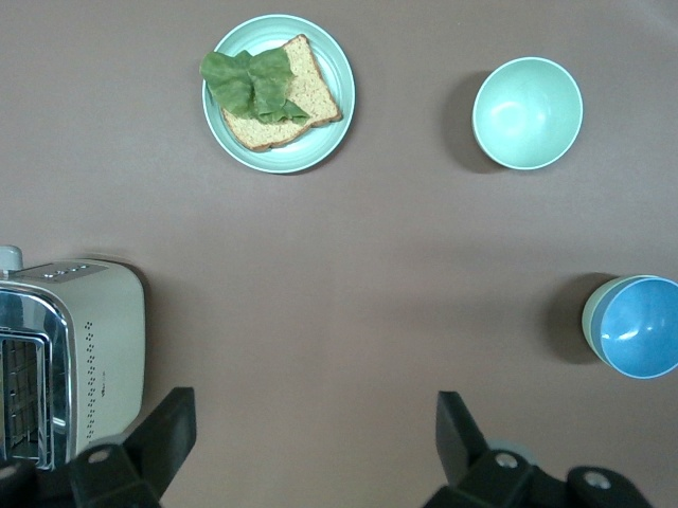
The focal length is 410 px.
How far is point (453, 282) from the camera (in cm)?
58.9
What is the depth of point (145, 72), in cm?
55.6
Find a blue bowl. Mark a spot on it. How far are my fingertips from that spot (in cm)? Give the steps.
Where the fingertips would meet: at (316, 413), depth: about 16.4 cm
Blue bowl: at (643, 326), depth: about 57.2 cm
Ahead = object depth - fingertip depth = 57.2 - 16.4 = 40.8 cm
Right of the fingertips: about 43.4 cm
Down from the fingertips: about 3.3 cm
Straight-line distance = sqrt(ahead^2 + right^2 + down^2) = sqrt(40.8^2 + 43.4^2 + 3.3^2) = 59.7 cm
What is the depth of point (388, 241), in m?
0.583
